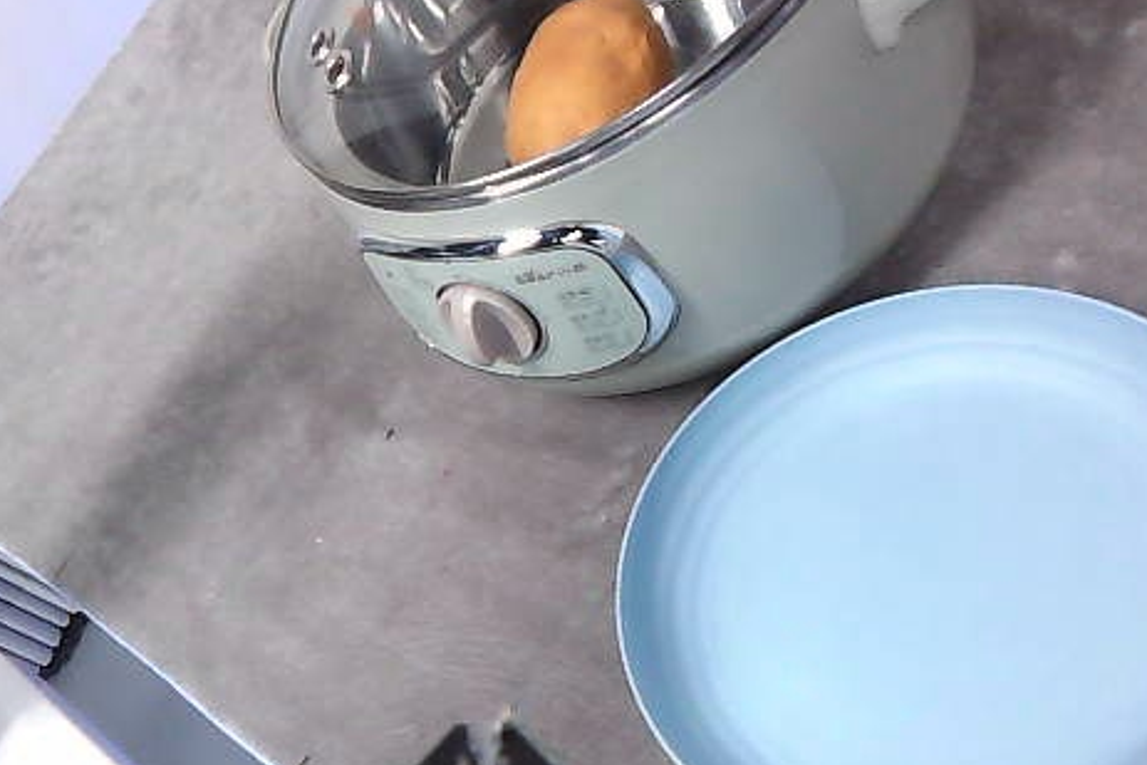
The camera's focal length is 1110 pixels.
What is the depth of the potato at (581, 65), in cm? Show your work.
Real size ≈ 6.0 cm
Opposite edges: (509, 102), (657, 28)
Apparent size = √((657 − 509)² + (102 − 28)²) = 165 px
Depth = focal length × real size ÷ apparent size = 1110 × 6.0 ÷ 165 = 40.4 cm
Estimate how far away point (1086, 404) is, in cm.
36.5
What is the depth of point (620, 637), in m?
0.393
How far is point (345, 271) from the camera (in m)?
0.595
